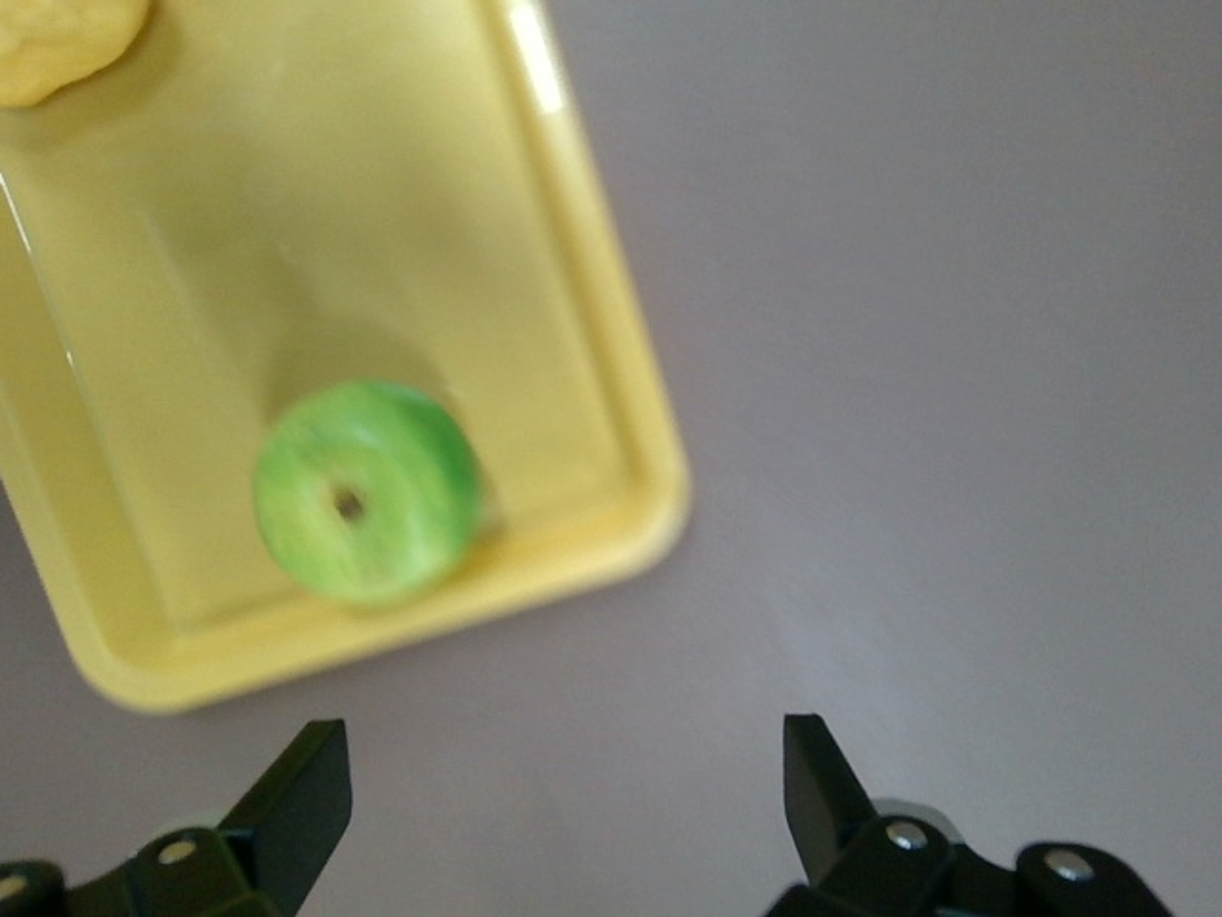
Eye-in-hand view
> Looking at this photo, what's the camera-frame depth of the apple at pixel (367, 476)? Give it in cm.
approximately 25.2 cm
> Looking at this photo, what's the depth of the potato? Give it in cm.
approximately 27.7 cm
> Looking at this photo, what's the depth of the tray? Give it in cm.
approximately 30.6 cm
